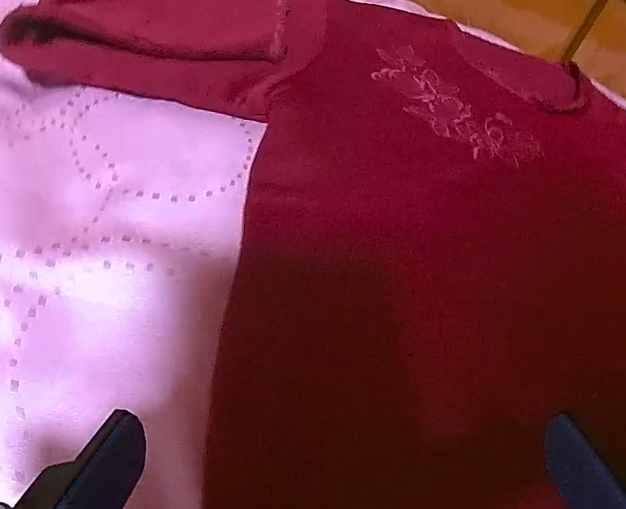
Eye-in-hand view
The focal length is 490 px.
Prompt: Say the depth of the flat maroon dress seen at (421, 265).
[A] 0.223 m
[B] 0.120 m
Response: [A]

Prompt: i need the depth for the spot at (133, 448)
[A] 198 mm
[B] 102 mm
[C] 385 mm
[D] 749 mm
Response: [B]

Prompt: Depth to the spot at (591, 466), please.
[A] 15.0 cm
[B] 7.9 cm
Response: [B]

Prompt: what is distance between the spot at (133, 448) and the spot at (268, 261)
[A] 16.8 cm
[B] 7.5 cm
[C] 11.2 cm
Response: [C]

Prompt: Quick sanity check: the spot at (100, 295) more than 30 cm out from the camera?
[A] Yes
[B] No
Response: [B]

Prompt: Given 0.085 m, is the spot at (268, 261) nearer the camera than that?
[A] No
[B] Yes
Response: [A]

